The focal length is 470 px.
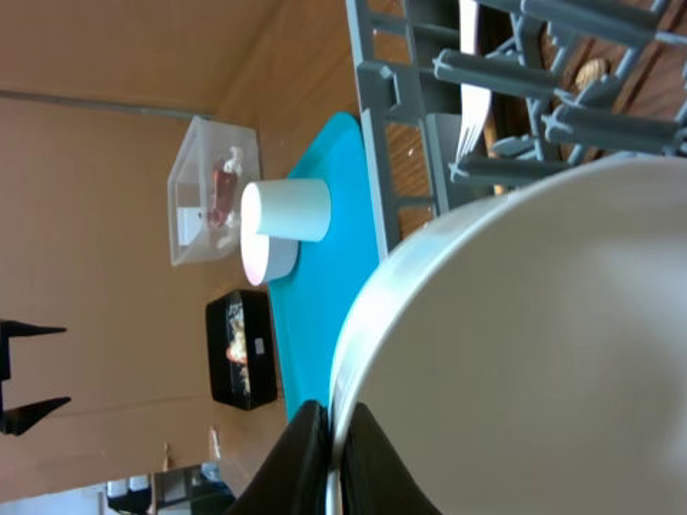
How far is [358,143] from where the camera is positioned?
1.506 feet

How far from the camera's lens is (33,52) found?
796 mm

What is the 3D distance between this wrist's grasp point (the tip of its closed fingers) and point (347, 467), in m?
0.02

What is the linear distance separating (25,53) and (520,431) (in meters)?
1.00

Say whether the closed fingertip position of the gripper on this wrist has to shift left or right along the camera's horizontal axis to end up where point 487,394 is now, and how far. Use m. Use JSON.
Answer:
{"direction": "right", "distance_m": 0.044}

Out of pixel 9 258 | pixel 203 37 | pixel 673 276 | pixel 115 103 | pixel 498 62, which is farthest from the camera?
pixel 115 103

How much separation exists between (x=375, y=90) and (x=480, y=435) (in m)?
0.20

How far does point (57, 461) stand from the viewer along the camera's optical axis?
919mm

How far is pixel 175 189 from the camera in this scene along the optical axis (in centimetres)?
93.9

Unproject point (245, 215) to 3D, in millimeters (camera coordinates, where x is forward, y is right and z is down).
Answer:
(527, -112, -48)

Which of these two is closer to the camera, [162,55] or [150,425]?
[162,55]

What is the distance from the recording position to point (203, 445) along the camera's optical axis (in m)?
1.05

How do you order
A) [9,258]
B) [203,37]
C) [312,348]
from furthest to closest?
[9,258] > [203,37] > [312,348]

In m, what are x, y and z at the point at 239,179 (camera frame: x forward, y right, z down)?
(0.729, -0.164, -0.123)

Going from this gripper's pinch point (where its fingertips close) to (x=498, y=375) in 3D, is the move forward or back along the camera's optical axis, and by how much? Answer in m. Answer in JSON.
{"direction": "forward", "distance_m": 0.042}

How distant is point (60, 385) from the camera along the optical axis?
3.043 feet

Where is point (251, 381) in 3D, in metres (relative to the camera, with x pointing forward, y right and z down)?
(0.699, -0.140, 0.187)

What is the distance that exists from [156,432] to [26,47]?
79.4 centimetres

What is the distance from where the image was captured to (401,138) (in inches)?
15.93

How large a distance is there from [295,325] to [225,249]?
33.1 centimetres

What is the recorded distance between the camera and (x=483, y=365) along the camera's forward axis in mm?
134

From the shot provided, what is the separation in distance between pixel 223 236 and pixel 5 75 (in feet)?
1.83

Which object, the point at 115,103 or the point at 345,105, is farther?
the point at 115,103

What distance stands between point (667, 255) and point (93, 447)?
1.10 metres

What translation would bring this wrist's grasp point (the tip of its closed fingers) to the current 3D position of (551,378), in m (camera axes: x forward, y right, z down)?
(0.045, 0.065, 0.002)

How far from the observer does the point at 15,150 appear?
917mm
